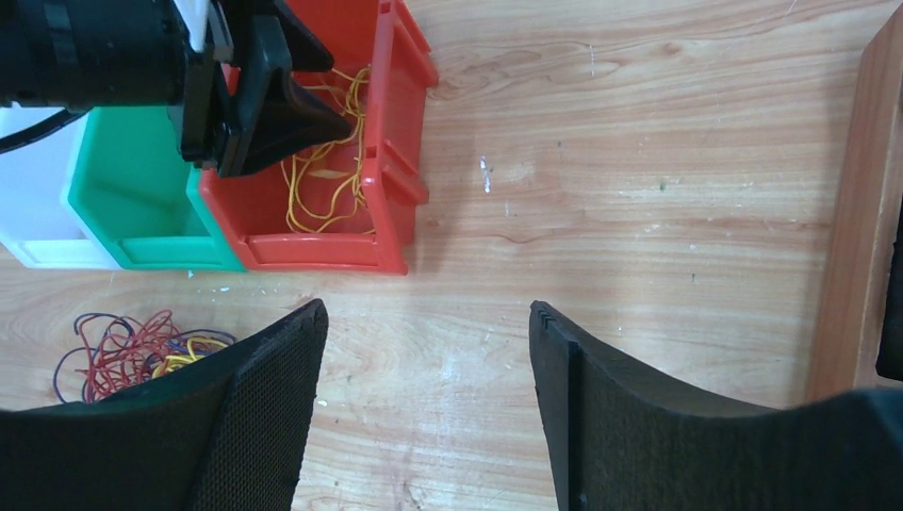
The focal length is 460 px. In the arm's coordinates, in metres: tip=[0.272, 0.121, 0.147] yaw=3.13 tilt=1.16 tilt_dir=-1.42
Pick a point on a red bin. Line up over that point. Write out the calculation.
Red bin: at (403, 68)
Spot straight below the gripper: (513, 341)
Gap right in the image: about -0.052 m
Gap up in the image: about 0.162 m
Image right, in the arm's axes = (cos(yaw), sin(yaw)) = (cos(3.13), sin(3.13)) = (-1.000, 0.012)
Image up, in the arm's axes = (-sin(yaw), cos(yaw)) = (-0.012, -1.000)
Move = gap right * image right + gap up * image up = -0.052 * (-1.000, 0.012) + 0.162 * (-0.012, -1.000) = (0.050, -0.163) m
New position = tip + move = (0.272, 0.121) + (0.050, -0.163) = (0.322, -0.042) m
Length of the move = sqrt(0.050^2 + (-0.163)^2) = 0.170 m
Lined up before moving (within 0.02 m)? 0.170 >= 0.02, so no
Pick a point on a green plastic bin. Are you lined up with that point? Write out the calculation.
Green plastic bin: at (136, 201)
Spot straight below the gripper: (513, 341)
Gap right in the image: about -0.283 m
Gap up in the image: about 0.109 m
Image right, in the arm's axes = (cos(yaw), sin(yaw)) = (cos(3.13), sin(3.13)) = (-1.000, 0.012)
Image up, in the arm's axes = (-sin(yaw), cos(yaw)) = (-0.012, -1.000)
Move = gap right * image right + gap up * image up = -0.283 * (-1.000, 0.012) + 0.109 * (-0.012, -1.000) = (0.282, -0.112) m
New position = tip + move = (0.272, 0.121) + (0.282, -0.112) = (0.554, 0.009) m
Length of the move = sqrt(0.282^2 + (-0.112)^2) = 0.303 m
Lined up (within 0.02 m)? 0.303 >= 0.02, so no
